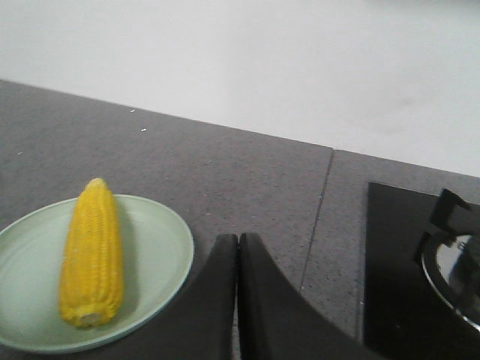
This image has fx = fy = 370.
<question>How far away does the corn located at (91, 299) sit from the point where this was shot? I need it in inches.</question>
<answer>12 in</answer>
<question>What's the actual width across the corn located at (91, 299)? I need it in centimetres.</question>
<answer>5 cm</answer>
